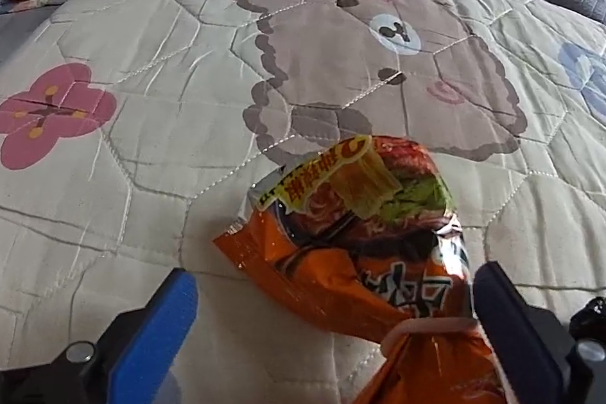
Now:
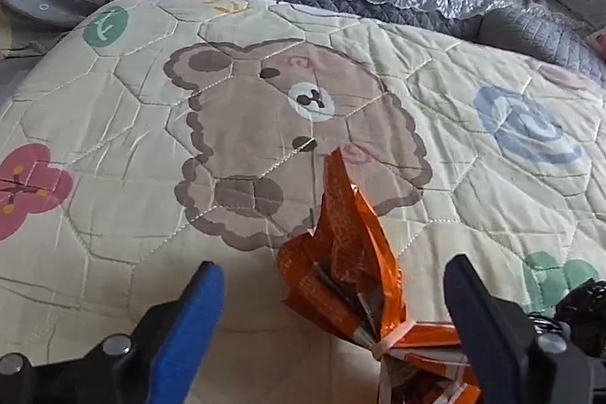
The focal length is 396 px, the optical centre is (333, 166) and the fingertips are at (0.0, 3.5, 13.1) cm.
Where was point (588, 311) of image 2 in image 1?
out of view
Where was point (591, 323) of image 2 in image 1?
out of view
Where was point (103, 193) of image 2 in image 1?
[153, 115]
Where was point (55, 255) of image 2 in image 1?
[89, 186]
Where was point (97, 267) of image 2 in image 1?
[142, 201]
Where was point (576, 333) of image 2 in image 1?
out of view
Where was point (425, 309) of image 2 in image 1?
[530, 270]
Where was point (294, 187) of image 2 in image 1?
[383, 121]
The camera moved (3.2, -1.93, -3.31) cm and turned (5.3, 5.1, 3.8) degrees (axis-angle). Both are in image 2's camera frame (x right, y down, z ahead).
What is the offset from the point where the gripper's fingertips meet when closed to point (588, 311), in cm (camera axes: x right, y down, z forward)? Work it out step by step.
Match in image 1: out of view, so can't triangulate
Depth ≈ 17.7 cm
Right of the camera ≈ 14.3 cm
Down from the camera ≈ 8.1 cm
Offset = (right, down, depth) − fingertips = (14.3, 8.1, 17.7) − (0.0, 3.5, 13.1) = (14.3, 4.6, 4.6) cm
Between the fingers? no
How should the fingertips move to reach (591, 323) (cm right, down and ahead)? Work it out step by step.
Match in image 1: out of view, so can't triangulate
Depth ≈ 17.3 cm
Right of the camera ≈ 14.4 cm
Down from the camera ≈ 8.8 cm
Offset = (right, down, depth) − fingertips = (14.4, 8.8, 17.3) − (0.0, 3.5, 13.1) = (14.4, 5.3, 4.2) cm
Between the fingers? no
